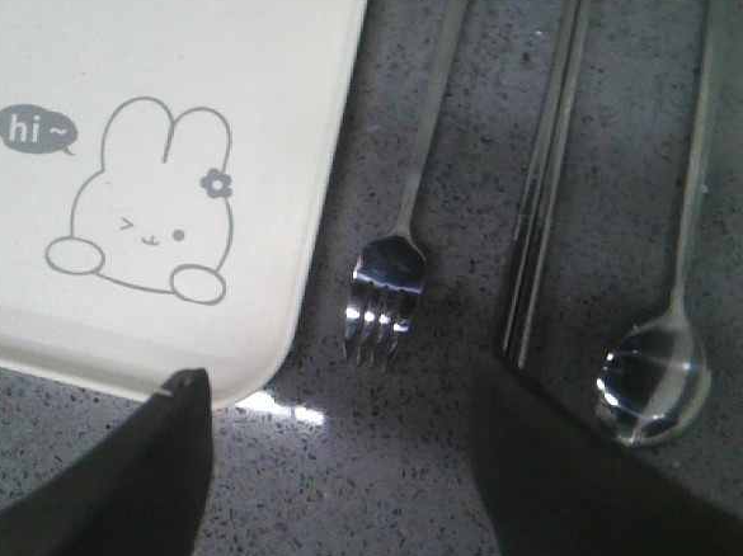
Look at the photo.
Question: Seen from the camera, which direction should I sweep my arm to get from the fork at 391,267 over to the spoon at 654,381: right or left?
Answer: right

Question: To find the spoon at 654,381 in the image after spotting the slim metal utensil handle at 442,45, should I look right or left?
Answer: right

